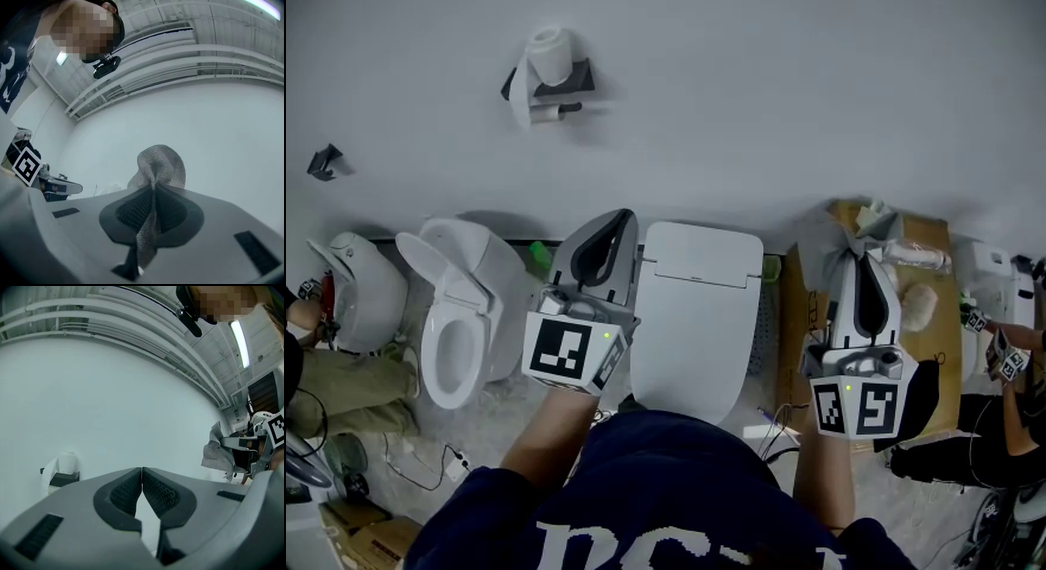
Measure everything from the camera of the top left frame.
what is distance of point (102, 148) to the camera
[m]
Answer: It's 1.032 m away.
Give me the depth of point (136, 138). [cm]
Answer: I'd say 85.6 cm.
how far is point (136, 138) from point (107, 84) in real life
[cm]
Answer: approx 117.8 cm
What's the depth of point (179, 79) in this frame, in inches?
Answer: It's about 38.2 in away.
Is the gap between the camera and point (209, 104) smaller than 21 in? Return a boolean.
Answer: false
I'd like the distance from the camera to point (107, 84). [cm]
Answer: The depth is 127.8 cm.
